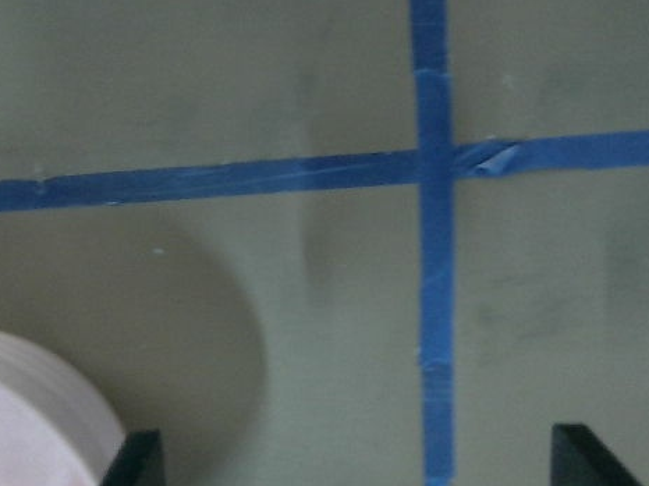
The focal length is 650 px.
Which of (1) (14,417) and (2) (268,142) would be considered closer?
(2) (268,142)

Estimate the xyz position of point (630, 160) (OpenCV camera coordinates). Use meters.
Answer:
(0.085, -0.023, 0.182)

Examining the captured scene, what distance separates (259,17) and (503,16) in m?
0.07

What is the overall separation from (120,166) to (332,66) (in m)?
0.07

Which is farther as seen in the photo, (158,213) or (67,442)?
(158,213)

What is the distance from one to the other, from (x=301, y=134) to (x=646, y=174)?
0.320 feet

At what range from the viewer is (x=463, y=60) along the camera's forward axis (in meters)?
0.18

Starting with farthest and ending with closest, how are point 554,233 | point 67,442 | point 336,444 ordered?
point 336,444 → point 554,233 → point 67,442

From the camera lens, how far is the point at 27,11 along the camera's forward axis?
18.0 cm

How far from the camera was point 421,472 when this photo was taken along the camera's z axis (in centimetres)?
21.1

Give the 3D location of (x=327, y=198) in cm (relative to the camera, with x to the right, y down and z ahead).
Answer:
(0.1, -1.3, 19.0)

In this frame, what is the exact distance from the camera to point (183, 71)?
0.18m

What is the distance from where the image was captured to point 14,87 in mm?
185

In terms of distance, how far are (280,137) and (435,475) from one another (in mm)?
118

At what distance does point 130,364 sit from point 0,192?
2.62 inches

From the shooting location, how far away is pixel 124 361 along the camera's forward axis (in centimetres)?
20.6

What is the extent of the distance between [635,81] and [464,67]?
0.05 meters

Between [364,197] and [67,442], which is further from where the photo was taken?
[364,197]

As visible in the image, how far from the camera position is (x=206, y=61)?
181 millimetres

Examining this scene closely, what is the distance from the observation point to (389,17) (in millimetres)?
176

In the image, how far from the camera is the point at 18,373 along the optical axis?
0.18m

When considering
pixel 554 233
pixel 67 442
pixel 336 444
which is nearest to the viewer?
pixel 67 442

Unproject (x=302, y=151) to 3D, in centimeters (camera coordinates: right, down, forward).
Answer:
(-0.6, -2.7, 18.6)
